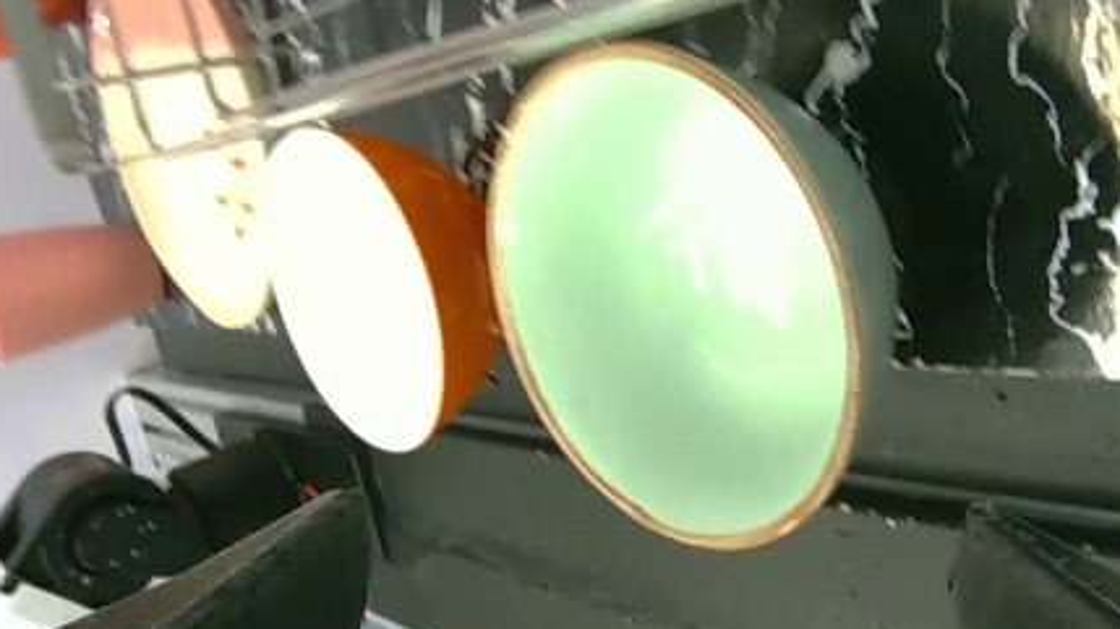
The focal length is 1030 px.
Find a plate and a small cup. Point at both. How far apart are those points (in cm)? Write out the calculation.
Plate: pixel (197, 199), depth ≈ 56.8 cm
Small cup: pixel (35, 291), depth ≈ 61.3 cm
Difference across the image ≈ 12.9 cm
Depth difference = 61.3 − 56.8 = 4.5 cm
Distance = √(difference across the image² + depth difference²) = √(12.9² + 4.5²) = 13.7 cm
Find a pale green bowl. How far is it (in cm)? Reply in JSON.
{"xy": [695, 267], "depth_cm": 27.7}
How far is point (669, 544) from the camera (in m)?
0.365
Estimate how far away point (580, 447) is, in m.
0.277
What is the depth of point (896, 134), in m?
0.249
